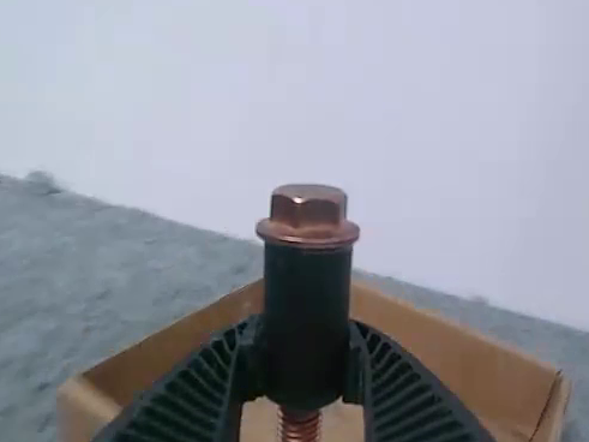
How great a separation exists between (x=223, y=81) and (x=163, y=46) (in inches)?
2.39

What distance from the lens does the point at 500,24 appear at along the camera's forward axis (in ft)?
1.210

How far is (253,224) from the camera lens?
1.592ft

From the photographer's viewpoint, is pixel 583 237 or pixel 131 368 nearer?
pixel 131 368

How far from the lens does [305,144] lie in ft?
1.467

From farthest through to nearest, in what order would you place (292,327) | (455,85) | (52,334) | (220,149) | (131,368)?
1. (220,149)
2. (455,85)
3. (52,334)
4. (131,368)
5. (292,327)

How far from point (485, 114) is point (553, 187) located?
0.242 feet

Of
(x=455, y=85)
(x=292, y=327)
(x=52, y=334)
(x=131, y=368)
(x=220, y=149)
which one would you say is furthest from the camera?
(x=220, y=149)

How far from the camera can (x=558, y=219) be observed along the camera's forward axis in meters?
0.391

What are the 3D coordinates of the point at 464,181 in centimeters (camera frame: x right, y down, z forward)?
(13.1, -3.0, 40.9)

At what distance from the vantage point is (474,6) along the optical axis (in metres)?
0.372

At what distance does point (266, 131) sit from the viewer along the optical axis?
1.495ft

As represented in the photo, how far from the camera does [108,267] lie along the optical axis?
1.372 feet

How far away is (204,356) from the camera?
0.351 ft

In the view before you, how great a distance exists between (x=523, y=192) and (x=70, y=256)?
345 mm

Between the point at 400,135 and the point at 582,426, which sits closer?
the point at 582,426

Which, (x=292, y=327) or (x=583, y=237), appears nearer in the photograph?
(x=292, y=327)

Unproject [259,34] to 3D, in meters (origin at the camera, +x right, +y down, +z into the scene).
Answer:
(-0.027, -0.149, 0.435)

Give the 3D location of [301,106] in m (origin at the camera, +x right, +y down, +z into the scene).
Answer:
(0.006, -0.093, 0.439)

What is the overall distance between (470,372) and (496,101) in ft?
0.662

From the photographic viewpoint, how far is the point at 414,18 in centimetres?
38.9

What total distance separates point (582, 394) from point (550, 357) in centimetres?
4.0

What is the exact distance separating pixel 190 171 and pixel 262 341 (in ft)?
1.294
